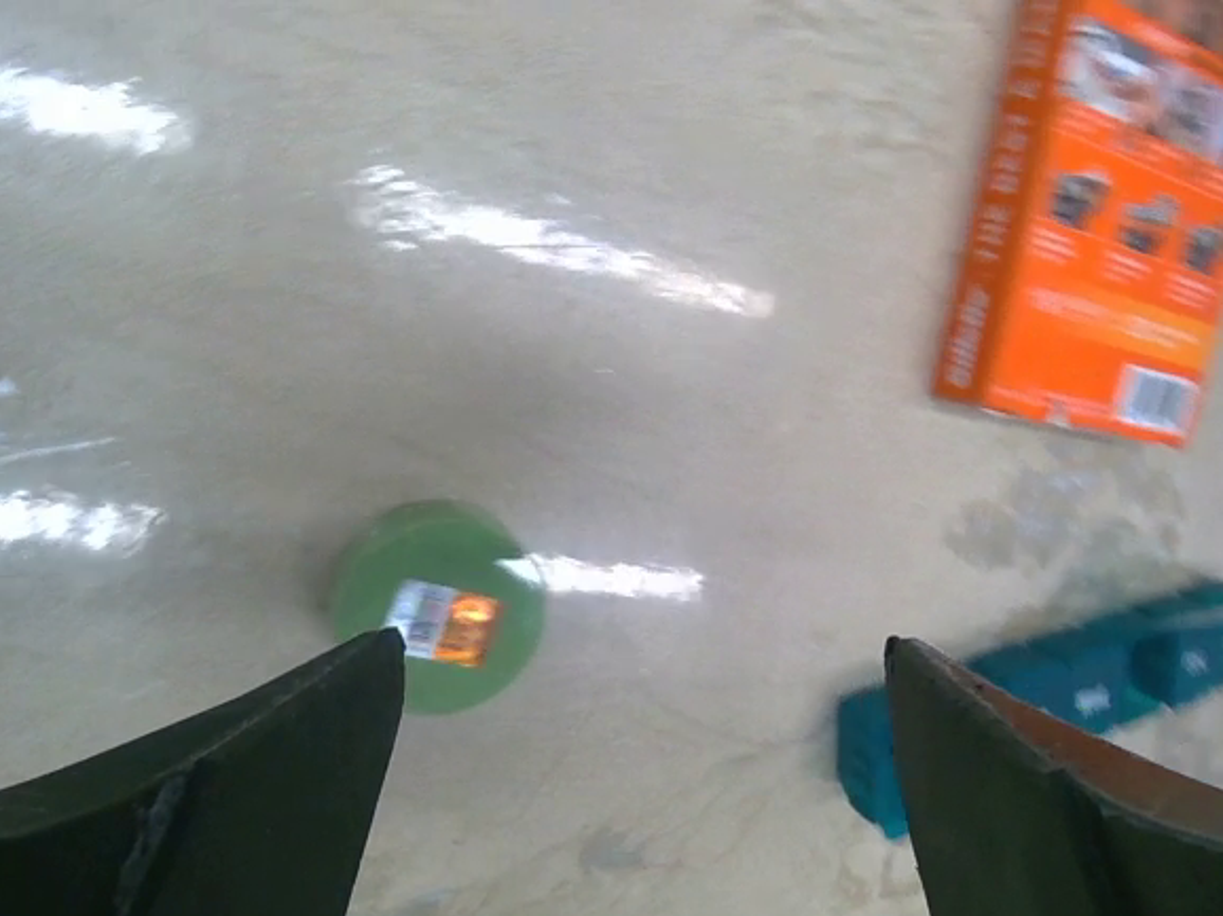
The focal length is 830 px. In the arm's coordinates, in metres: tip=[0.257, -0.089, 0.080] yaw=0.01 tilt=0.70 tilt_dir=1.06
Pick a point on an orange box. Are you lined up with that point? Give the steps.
Orange box: at (1145, 106)
Where the gripper would land if lowered straight down: (537, 539)
Gap right in the image ≈ 0.178 m
Gap up in the image ≈ 0.118 m
Image right, in the arm's axes = (cos(yaw), sin(yaw)) = (cos(0.01), sin(0.01)) = (1.000, 0.010)
Image up, in the arm's axes = (-sin(yaw), cos(yaw)) = (-0.010, 1.000)
Move = gap right · image right + gap up · image up = 0.178 · (1.000, 0.010) + 0.118 · (-0.010, 1.000) = (0.177, 0.120) m
Target = tip + move = (0.257, -0.089) + (0.177, 0.120) = (0.434, 0.031) m
Distance to move = √(0.177² + 0.120²) = 0.214 m
Lined up (within 0.02 m)? 0.214 ≥ 0.02, so no
